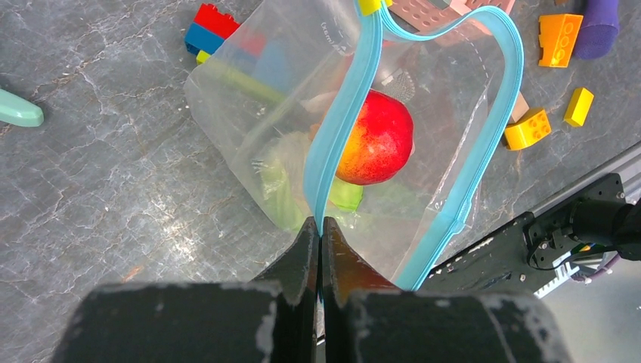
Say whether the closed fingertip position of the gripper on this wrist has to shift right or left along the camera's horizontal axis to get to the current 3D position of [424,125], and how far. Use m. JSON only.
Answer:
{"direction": "right", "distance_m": 0.121}

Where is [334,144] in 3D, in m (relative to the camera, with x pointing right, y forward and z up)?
(0.003, 0.125, 0.014)

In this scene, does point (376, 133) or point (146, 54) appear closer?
point (376, 133)

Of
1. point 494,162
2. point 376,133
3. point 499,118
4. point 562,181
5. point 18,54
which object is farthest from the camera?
point 562,181

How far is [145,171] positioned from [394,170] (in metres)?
0.235

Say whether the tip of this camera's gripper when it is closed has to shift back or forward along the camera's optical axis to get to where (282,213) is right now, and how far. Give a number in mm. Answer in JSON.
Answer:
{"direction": "forward", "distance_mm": 191}

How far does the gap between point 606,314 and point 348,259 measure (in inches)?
25.84

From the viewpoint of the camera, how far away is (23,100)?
0.865 feet

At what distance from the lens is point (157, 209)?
317 millimetres

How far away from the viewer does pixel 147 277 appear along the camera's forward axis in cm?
31.8

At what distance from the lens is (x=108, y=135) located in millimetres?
300

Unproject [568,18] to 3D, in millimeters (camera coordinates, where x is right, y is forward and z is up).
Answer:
(313, 418, 212)

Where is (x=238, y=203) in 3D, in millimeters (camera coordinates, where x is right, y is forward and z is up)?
(-91, 340, -22)

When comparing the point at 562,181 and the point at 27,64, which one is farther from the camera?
the point at 562,181

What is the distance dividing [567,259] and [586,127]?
0.661ft

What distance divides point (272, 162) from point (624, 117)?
1.857 feet

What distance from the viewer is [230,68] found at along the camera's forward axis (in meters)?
0.305

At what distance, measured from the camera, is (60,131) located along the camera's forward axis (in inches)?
11.36

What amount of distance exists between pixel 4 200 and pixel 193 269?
0.169 meters

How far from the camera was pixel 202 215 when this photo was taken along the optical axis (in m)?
0.330

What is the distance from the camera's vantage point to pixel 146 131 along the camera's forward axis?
30.9cm

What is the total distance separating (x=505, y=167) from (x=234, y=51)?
374mm

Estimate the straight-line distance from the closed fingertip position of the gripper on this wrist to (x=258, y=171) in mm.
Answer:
198

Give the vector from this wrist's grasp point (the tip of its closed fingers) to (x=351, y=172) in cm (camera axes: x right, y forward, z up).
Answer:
(2.0, 8.6, 2.6)

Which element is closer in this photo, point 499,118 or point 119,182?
point 499,118

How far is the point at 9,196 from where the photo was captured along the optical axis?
0.281m

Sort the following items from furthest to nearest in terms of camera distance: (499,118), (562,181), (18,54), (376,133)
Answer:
(562,181) > (18,54) > (376,133) > (499,118)
